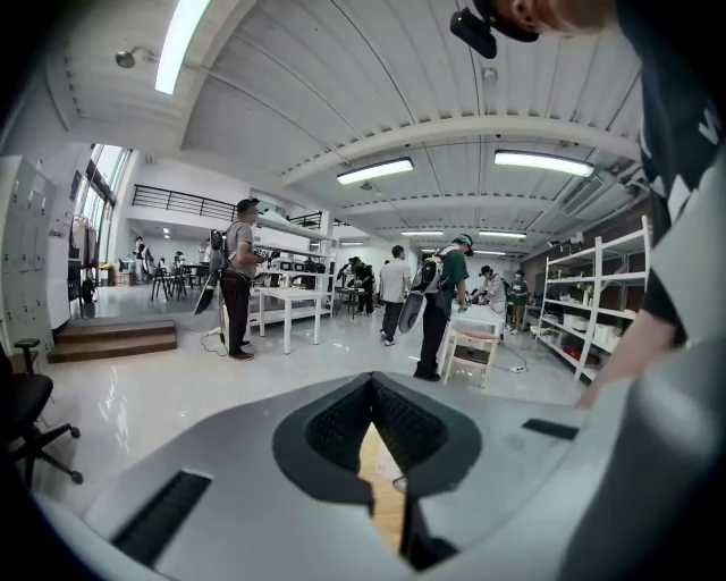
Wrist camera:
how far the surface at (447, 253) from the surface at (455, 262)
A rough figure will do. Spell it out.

twelve centimetres

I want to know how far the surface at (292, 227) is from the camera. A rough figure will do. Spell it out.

two hundred ninety-five centimetres

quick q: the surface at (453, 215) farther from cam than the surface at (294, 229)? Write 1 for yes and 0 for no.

1

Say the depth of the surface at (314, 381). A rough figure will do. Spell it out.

one hundred fifty-one centimetres

